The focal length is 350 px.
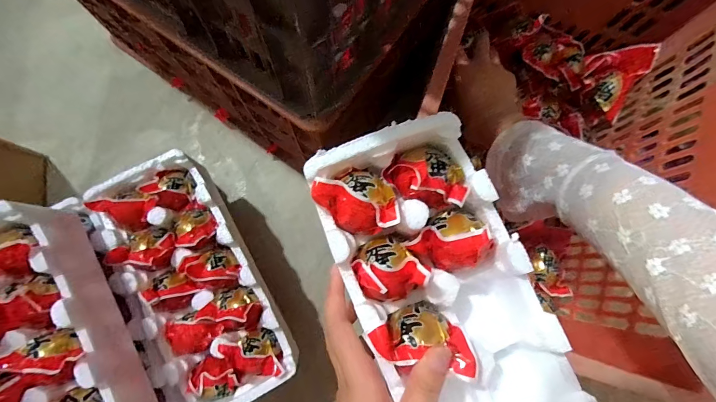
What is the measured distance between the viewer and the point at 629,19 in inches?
18.78

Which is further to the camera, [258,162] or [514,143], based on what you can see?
[258,162]

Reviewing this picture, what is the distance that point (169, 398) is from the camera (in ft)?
1.264

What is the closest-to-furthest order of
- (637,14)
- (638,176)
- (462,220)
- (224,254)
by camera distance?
(462,220)
(638,176)
(224,254)
(637,14)

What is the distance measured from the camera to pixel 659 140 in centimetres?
43.3

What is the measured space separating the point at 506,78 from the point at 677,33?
0.237 meters

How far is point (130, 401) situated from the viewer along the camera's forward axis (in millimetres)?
315

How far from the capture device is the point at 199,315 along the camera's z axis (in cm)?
38.9

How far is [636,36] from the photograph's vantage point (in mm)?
506

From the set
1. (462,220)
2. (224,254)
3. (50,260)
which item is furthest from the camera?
(224,254)

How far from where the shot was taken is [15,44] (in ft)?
1.832

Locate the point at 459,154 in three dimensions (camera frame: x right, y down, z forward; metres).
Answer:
(0.076, -0.035, 0.266)

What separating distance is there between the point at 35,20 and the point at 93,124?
18.7cm

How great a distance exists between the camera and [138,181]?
1.337ft

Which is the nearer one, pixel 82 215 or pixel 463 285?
pixel 463 285

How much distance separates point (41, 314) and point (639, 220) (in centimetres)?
48.6

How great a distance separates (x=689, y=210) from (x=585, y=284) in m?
0.277

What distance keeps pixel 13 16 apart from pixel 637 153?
0.940m

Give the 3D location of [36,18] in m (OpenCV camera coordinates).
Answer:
(-0.516, -0.293, 0.568)

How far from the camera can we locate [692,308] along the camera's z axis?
0.216 metres

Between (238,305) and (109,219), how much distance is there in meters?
0.183

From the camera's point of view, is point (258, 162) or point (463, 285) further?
point (258, 162)

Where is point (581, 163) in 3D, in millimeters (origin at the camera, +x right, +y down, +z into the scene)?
(199, -34, 316)
